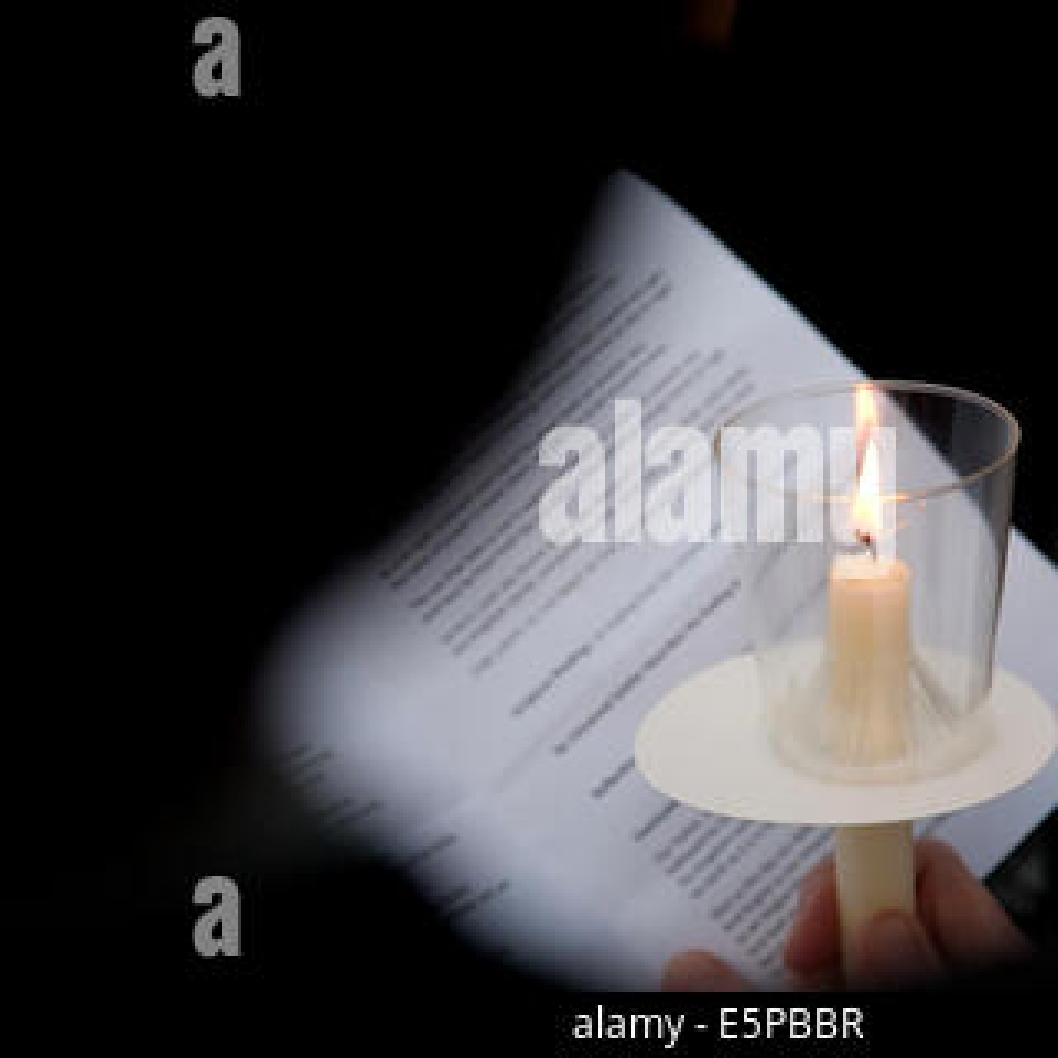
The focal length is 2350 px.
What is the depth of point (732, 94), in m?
0.847
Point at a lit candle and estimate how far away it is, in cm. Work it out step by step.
Position in the image: (867, 692)
Opposite edges: (854, 963), (867, 388)
Span in pixels = √((867 - 854)² + (963 - 388)²) = 575 px
Actual span ≈ 14.3 cm
Depth = focal length × actual span / span in pixels = 2350 × 14.3 / 575 = 58.4 cm
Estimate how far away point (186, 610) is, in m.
0.767
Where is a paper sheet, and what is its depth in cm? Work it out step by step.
Position in the image: (593, 639)
Opposite edges: (401, 864), (857, 375)
Span in pixels = √((857 - 401)² + (864 - 375)²) = 669 px
Actual span ≈ 20.8 cm
Depth = focal length × actual span / span in pixels = 2350 × 20.8 / 669 = 73.1 cm
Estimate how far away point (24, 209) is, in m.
0.770
